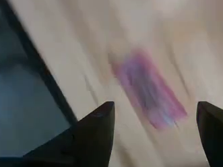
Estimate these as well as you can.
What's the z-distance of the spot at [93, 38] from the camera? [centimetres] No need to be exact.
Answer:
31 centimetres
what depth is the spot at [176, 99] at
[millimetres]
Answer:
292 millimetres
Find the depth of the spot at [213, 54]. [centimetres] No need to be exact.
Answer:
25 centimetres
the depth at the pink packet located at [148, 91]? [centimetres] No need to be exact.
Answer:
30 centimetres
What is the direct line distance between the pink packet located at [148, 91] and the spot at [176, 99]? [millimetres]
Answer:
41 millimetres
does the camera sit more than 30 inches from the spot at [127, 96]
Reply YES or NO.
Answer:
NO
